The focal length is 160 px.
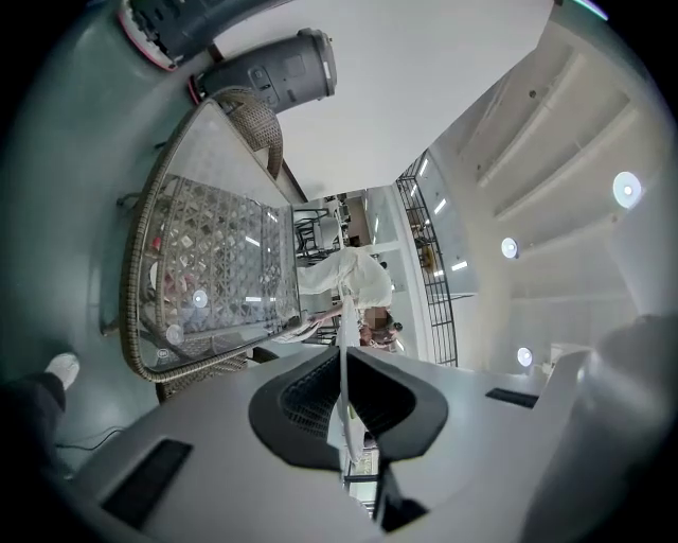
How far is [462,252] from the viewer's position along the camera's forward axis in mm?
4873

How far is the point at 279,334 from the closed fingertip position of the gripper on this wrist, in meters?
0.439

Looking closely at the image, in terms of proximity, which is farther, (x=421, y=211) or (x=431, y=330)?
(x=421, y=211)

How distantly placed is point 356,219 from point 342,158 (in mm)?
5518

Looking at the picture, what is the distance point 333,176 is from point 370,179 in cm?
73.1

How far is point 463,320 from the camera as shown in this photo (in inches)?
160.43

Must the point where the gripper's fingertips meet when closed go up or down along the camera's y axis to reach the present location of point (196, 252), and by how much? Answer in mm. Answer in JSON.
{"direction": "up", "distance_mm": 84}

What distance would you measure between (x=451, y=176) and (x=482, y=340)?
5.544m

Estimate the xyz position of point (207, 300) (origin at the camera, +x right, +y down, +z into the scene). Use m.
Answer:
(-0.242, 0.056, 0.238)

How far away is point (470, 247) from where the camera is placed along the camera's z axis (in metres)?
4.343

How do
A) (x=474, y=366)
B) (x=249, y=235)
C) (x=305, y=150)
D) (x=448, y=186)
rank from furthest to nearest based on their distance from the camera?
(x=448, y=186) → (x=474, y=366) → (x=305, y=150) → (x=249, y=235)

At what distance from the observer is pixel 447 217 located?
5.329 m

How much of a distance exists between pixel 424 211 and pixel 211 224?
19.316ft

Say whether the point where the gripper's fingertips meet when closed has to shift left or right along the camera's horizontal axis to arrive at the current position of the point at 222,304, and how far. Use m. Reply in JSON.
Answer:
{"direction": "left", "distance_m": 0.245}

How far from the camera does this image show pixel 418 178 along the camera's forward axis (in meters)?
6.460

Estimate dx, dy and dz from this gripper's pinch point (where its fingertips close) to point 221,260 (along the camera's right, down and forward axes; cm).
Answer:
(-26.0, -7.4, 18.4)

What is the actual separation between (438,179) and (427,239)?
284.6 cm

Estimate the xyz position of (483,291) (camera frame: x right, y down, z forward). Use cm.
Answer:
(446.7, 66.4, 398.0)

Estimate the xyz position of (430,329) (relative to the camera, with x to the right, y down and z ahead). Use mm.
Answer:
(2430, 1603, 3827)

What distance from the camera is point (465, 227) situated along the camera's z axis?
4290mm

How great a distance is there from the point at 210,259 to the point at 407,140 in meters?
2.758

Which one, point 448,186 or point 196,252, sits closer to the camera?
point 196,252

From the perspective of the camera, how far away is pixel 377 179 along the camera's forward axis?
2.786 m

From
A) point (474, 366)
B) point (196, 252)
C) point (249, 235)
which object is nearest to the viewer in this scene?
point (196, 252)

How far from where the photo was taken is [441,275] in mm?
4449

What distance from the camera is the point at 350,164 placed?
2325 millimetres

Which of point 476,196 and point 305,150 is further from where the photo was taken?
point 476,196
